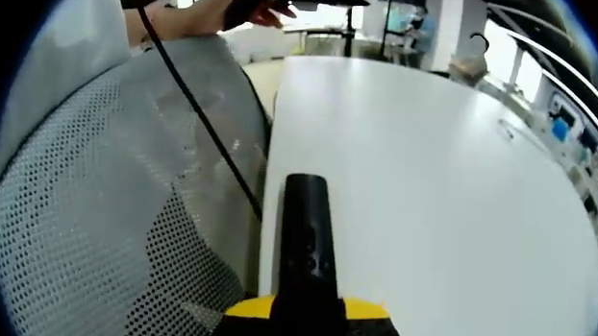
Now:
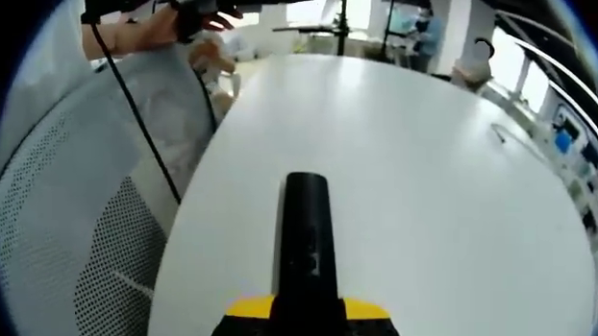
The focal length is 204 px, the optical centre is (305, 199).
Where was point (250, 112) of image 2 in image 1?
[294, 112]
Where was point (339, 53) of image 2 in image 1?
[347, 54]
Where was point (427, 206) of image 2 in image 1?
[473, 198]
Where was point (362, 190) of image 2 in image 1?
[426, 186]
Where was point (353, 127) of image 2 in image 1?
[397, 128]
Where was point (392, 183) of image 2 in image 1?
[445, 179]
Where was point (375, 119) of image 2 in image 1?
[412, 120]
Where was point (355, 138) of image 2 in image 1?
[403, 139]
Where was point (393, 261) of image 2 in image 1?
[463, 245]
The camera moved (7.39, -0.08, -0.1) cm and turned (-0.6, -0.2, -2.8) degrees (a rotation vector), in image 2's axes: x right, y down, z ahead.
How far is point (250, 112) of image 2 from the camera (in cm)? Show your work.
Same point in image 1: (294, 112)
Lens distortion: too large to triangulate
Depth ≈ 27.6 cm
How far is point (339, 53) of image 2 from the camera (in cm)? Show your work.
Same point in image 1: (347, 54)
Lens distortion: too large to triangulate
Depth ≈ 80.5 cm
